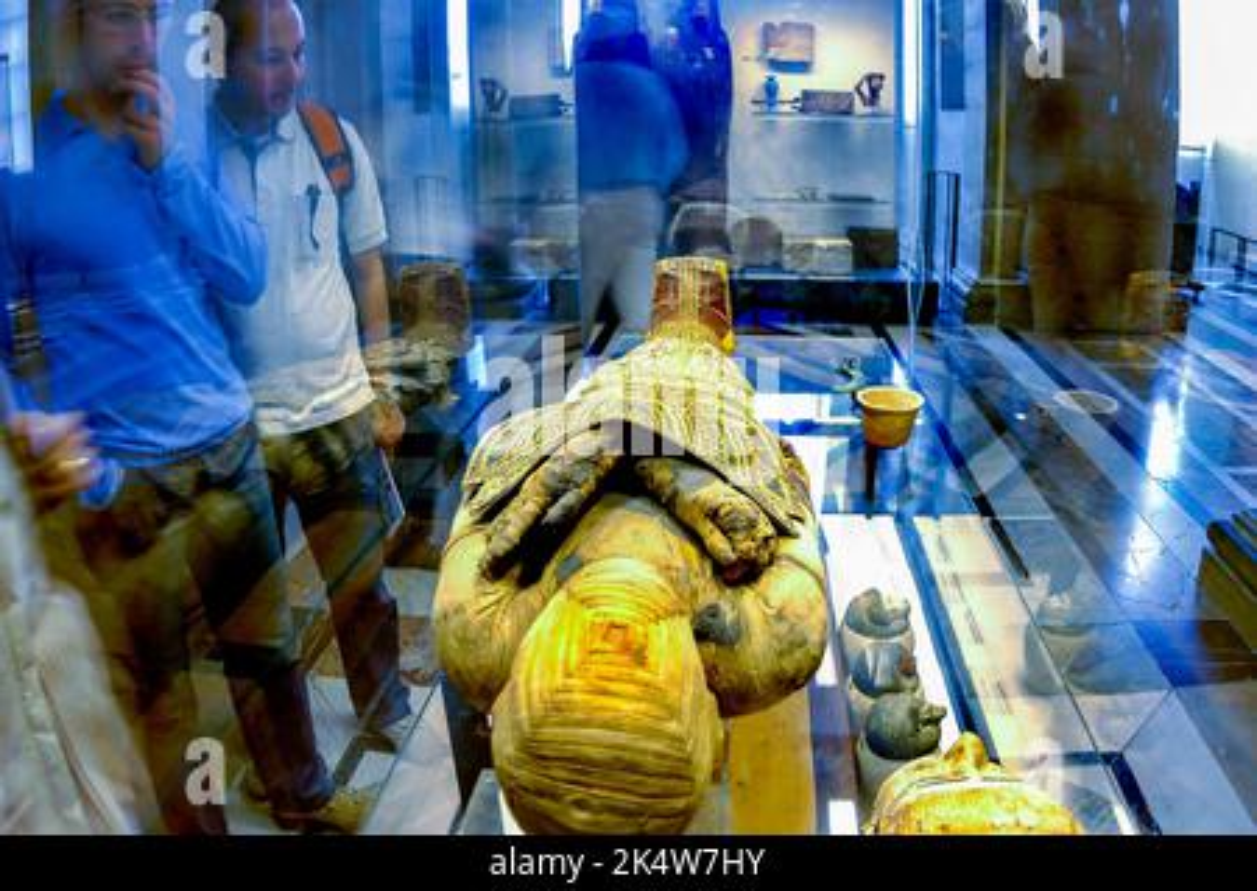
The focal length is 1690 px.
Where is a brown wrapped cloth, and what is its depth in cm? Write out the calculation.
Pixel: (632, 579)
Opposite edges: (571, 830), (710, 261)
Span in the image = √((710 - 571)² + (830 - 261)²) = 586 px
Actual span ≈ 65.0 cm
Distance from the camera = focal length × actual span / span in the image = 1690 × 65.0 / 586 = 187.5 cm
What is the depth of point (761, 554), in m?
1.900
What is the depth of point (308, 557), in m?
2.555
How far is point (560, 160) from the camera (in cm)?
252.9
